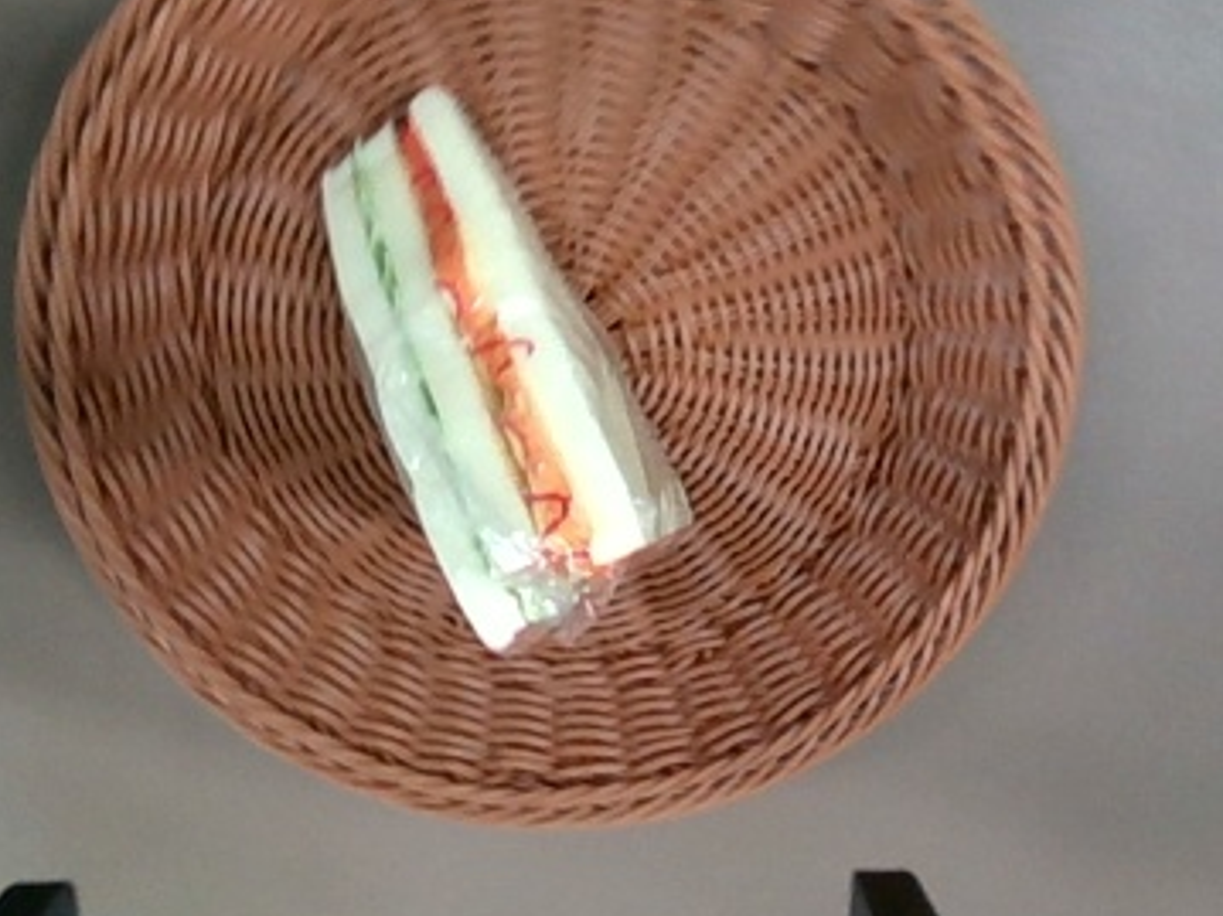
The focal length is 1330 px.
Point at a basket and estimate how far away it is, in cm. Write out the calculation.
Location: (768, 134)
Endpoints: (18, 313), (1081, 313)
Apparent span = 1081 - 18 = 1063 px
Physical span ≈ 29.1 cm
Distance = focal length × physical span / apparent span = 1330 × 29.1 / 1063 = 36.4 cm
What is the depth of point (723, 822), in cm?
48.4
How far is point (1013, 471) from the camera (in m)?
0.375
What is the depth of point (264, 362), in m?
0.406
